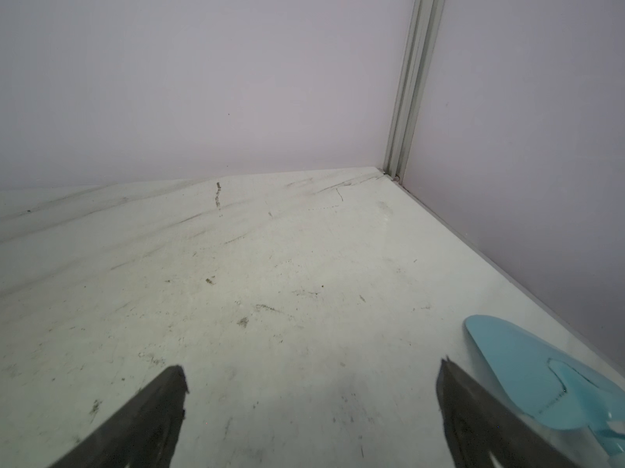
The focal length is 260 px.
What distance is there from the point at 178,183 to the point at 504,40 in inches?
18.01

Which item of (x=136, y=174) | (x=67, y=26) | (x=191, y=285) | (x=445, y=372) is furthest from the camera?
(x=136, y=174)

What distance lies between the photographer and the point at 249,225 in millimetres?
314

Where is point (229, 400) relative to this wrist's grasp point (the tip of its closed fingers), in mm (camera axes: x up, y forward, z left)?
(-46, 65, 50)

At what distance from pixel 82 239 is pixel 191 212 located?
10.9 cm

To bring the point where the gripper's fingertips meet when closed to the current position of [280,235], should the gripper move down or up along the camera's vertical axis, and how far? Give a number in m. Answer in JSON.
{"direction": "up", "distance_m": 0.047}

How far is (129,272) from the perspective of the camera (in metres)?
0.238

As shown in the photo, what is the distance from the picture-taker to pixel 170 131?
0.390 metres

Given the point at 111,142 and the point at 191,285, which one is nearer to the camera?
the point at 191,285

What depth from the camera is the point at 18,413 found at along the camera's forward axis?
0.145 meters

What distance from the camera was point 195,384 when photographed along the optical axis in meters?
0.167

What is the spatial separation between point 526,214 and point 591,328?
120 mm

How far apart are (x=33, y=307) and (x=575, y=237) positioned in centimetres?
48.9

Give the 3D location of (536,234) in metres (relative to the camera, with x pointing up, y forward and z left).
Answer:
(0.000, 0.303, -0.255)

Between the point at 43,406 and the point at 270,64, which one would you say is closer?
the point at 43,406

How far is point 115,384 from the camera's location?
0.529 feet

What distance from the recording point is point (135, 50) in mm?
331

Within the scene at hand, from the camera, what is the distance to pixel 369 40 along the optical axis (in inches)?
16.02

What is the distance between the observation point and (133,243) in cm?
27.3

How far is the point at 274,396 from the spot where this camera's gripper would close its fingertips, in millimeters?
87

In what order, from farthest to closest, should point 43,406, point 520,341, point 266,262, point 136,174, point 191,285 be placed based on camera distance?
point 136,174, point 266,262, point 191,285, point 520,341, point 43,406

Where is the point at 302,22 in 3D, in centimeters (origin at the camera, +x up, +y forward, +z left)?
(28.2, 36.9, 1.4)

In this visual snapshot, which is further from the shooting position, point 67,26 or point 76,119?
point 76,119

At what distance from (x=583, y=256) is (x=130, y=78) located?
1.845ft

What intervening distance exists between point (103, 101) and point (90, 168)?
0.321 feet

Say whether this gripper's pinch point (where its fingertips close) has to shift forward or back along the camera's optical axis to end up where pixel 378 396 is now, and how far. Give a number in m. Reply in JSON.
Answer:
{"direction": "forward", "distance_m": 0.074}

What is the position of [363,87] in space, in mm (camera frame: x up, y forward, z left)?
(232, 442, -87)
